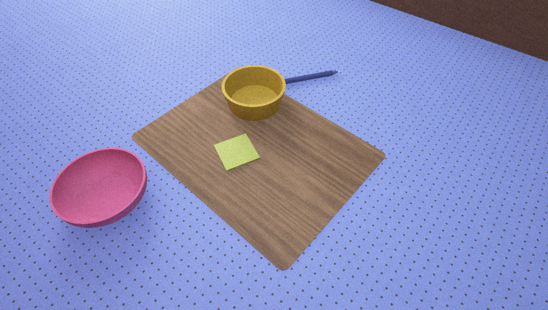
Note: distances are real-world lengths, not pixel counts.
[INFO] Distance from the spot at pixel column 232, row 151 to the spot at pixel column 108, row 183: 17 centimeters
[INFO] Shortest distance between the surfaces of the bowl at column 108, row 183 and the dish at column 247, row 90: 15 centimeters
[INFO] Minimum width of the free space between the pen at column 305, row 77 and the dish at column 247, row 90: 1 centimeter
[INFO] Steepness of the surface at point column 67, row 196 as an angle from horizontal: 48°
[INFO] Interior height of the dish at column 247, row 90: 3 centimeters
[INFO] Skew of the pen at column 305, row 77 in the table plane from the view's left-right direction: 16°
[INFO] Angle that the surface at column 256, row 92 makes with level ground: 0°
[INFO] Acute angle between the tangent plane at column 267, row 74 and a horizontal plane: 79°
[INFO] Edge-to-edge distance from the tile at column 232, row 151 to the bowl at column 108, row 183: 10 centimeters
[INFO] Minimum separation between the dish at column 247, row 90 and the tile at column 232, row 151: 3 centimeters
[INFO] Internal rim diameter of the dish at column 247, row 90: 9 centimeters
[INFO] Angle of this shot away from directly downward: 39°
